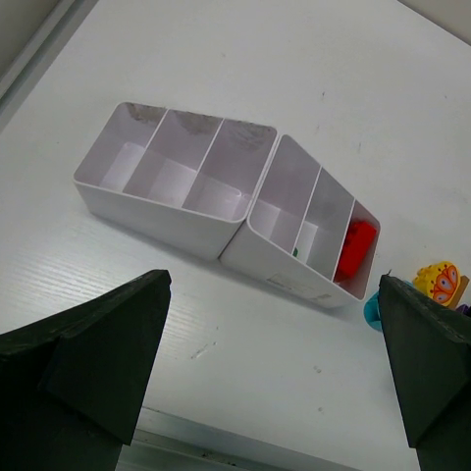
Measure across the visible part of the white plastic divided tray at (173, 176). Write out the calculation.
True span ~ 16.4 cm
Opposite edges: (98, 137), (252, 198)
Span in pixels = sqrt((252 - 98)**2 + (198 - 137)**2) = 166 px
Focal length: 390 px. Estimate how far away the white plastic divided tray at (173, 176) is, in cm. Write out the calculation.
Depth = focal length * true span / span in pixels = 390 * 16.4 / 166 = 38.5 cm
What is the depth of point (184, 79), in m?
0.46
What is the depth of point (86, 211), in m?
0.38
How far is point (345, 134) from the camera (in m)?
0.52
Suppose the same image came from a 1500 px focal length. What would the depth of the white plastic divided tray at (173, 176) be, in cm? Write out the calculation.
Depth = focal length * true span / span in pixels = 1500 * 16.4 / 166 = 148.2 cm
